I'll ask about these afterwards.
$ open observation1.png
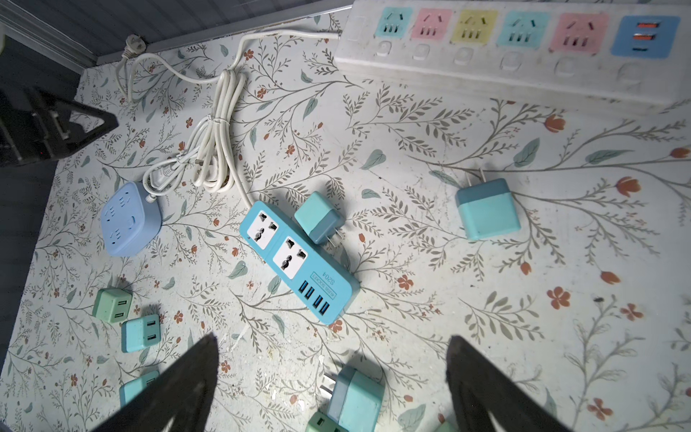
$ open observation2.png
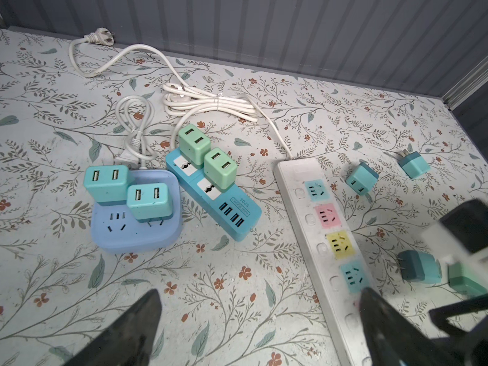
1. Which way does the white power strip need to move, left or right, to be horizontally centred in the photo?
Left
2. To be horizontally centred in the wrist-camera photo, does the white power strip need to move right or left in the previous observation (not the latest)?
Left
